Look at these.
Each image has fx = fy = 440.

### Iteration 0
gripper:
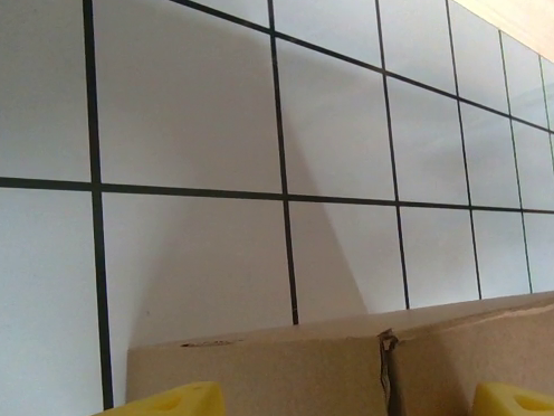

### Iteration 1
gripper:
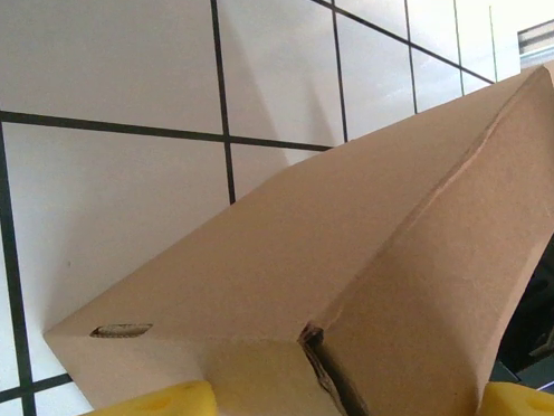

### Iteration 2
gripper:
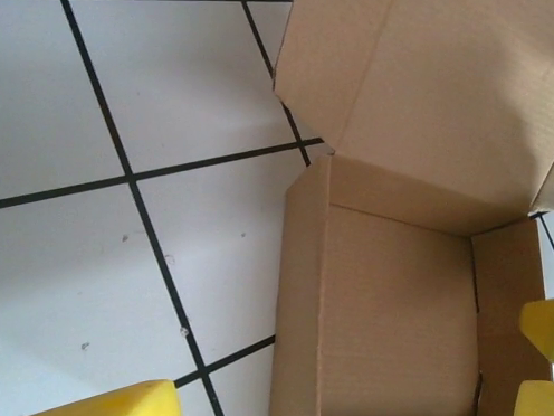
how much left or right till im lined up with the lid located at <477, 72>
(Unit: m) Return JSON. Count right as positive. {"right_m": 0.062}
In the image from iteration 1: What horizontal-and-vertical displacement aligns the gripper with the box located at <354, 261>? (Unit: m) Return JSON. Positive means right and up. {"right_m": 0.001, "up_m": 0.030}
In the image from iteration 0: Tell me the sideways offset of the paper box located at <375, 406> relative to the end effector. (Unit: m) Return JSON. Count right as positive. {"right_m": 0.005}
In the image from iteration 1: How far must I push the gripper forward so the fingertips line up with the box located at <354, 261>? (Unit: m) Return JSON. {"result_m": 0.007}
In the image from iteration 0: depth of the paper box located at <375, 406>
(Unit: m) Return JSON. {"result_m": 0.083}
